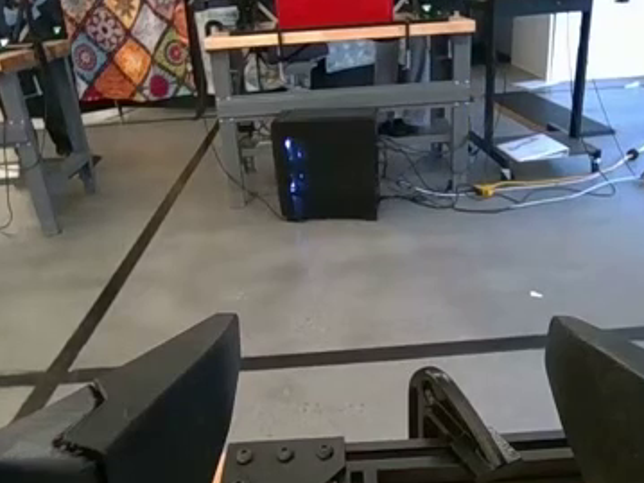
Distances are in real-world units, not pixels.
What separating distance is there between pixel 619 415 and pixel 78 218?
310.2 centimetres

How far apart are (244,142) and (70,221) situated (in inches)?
37.08

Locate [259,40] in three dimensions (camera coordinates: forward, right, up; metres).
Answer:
(2.535, -0.271, 0.874)

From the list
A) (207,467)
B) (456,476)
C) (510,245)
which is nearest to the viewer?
(207,467)

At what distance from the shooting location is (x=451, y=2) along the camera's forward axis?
2.771m

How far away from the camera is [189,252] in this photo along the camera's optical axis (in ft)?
8.245

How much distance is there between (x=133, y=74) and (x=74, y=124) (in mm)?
1885

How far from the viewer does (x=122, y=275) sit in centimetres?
234.3

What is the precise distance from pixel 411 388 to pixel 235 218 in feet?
8.398

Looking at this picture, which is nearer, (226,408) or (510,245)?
(226,408)

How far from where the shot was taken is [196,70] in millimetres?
4752

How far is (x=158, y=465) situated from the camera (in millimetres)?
71

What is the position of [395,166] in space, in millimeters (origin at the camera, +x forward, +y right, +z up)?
(3070, 393, 399)

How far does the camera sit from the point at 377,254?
2.385m

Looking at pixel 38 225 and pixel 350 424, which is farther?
pixel 38 225

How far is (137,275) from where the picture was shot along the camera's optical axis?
2.340m

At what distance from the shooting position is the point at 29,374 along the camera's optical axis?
175.5 cm

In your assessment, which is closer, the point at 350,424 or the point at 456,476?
the point at 456,476

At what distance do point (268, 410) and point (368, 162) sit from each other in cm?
133.3

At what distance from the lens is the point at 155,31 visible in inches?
183.35

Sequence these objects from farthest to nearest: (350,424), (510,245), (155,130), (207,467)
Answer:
(155,130) > (510,245) > (350,424) > (207,467)

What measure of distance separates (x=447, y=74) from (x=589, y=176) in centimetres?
92.8

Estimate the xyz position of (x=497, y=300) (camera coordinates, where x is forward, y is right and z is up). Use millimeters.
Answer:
(2004, 615, -207)
